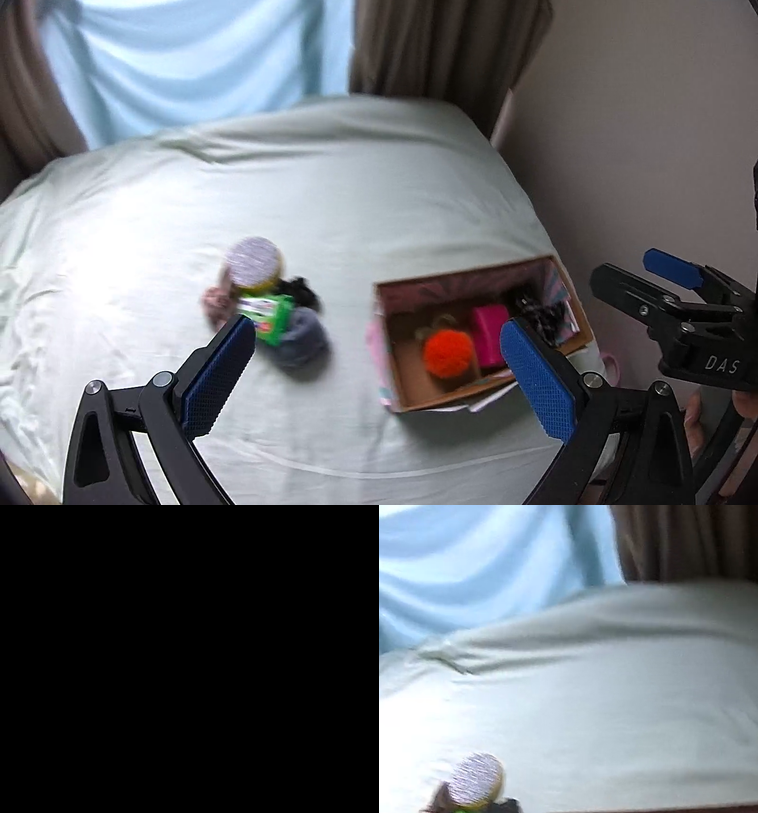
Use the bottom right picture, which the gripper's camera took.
Operator: Is the pale green sheet at x=618, y=676 less than 90 cm out from the lens?
Robot: yes
Operator: Give the depth of the point at x=448, y=704 relative to the camera. Tell me briefly.
Robot: Around 72.4 cm.
Operator: Quick one: depth of the point at x=654, y=672? Tell me briefly.
Robot: Looks like 60.1 cm.
Operator: What's the distance to the blue cloth at x=447, y=545 from the camera position? Answer in a sentence.
Robot: Its depth is about 102.1 cm.
Operator: So how far away from us is the point at x=658, y=618 in this picture? Answer in a sentence.
Robot: I'd say 69.5 cm.
Operator: How far away does the point at x=600, y=750 sit from the point where this was shot? Answer in a sentence.
Robot: The camera is 51.2 cm from the point at x=600, y=750.
